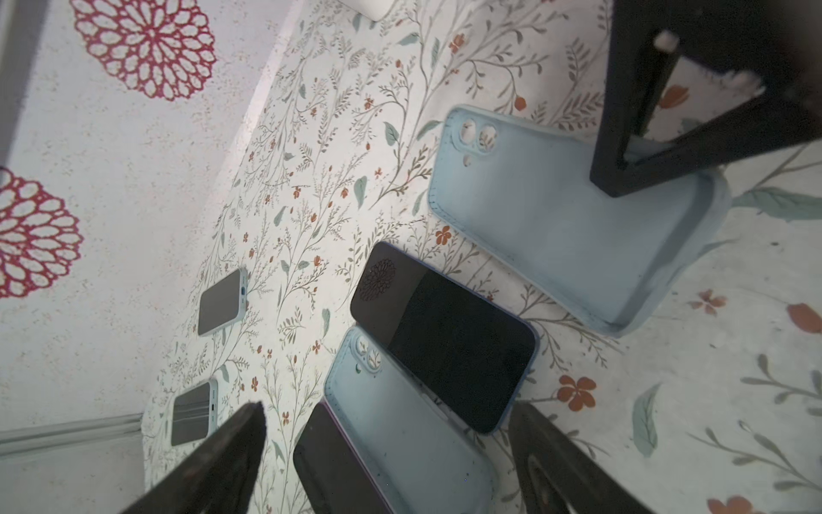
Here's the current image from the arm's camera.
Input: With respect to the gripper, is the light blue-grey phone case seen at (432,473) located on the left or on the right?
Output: right
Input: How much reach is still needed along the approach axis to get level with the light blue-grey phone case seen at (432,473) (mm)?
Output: around 50 mm
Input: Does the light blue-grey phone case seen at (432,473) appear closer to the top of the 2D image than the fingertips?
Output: no
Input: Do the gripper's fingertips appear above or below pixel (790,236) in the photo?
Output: below
